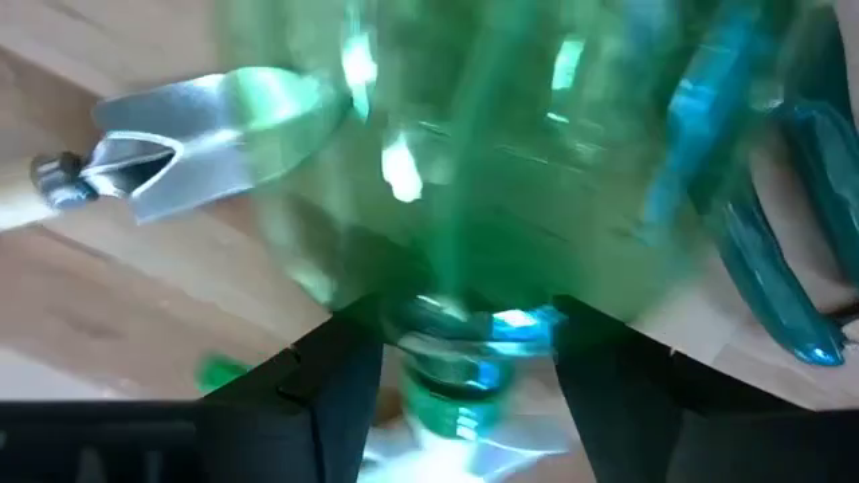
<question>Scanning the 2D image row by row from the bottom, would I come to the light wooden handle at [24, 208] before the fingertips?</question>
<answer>No.</answer>
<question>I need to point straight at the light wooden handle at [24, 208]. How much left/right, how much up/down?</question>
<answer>Translate 5.2 in left and 0.8 in up.</answer>
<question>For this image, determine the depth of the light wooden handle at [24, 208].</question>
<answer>It's 5.1 in away.</answer>
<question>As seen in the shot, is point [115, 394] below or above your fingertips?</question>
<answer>In the shot, point [115, 394] is below the fingertips.</answer>
